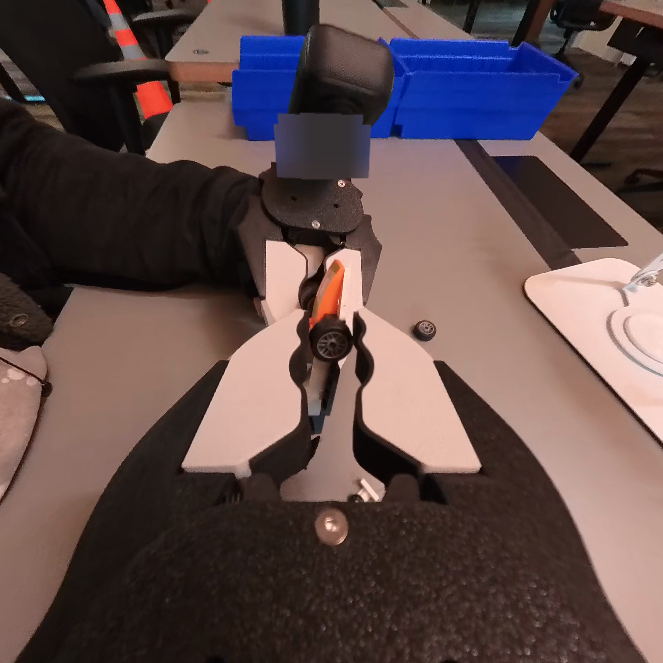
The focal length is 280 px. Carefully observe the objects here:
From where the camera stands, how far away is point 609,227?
1.306 feet

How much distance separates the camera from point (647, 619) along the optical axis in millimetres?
171

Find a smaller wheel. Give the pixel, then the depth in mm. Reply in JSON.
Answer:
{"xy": [425, 328], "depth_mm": 277}

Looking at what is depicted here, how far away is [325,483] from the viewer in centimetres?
20.7

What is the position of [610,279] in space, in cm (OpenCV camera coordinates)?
(33.2, -6.2, 33.1)

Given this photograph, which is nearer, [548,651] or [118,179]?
[548,651]

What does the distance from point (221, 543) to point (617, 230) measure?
57.6 centimetres

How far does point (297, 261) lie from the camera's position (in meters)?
0.184

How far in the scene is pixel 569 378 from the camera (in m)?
0.262

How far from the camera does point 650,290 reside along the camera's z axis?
32.1 cm

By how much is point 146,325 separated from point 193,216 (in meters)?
0.118

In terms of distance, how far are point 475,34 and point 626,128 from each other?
2562mm

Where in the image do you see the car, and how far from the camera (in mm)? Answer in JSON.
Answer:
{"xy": [330, 343], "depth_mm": 132}

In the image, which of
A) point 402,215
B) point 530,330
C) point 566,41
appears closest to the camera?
point 530,330

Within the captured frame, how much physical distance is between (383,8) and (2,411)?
149.4 centimetres

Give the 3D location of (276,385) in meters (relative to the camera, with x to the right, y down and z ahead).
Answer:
(-0.017, 0.016, 0.085)

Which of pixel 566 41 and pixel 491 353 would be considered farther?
pixel 566 41

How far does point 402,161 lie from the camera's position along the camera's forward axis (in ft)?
1.595

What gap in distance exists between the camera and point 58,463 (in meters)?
0.208
